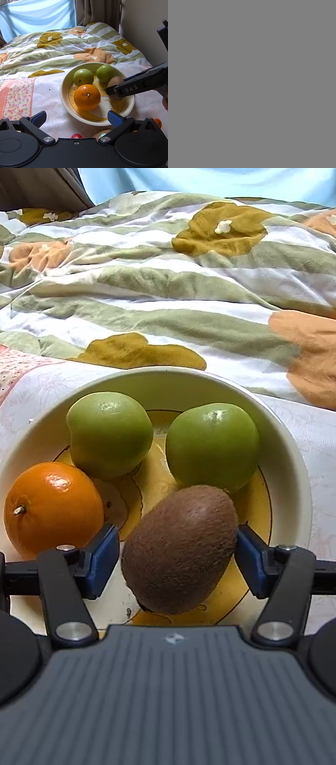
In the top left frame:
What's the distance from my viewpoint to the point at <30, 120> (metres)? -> The point at <30, 120> is at a depth of 0.094m.
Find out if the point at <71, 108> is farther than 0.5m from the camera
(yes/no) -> no
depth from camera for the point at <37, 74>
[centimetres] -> The point at <37, 74> appears at a camera distance of 57.6cm.
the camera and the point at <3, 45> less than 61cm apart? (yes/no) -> no
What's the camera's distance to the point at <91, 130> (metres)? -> Looking through the camera, the point at <91, 130> is about 0.206m away.
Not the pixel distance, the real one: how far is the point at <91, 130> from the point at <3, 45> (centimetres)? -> Between the point at <91, 130> and the point at <3, 45>, the distance is 155.9cm.
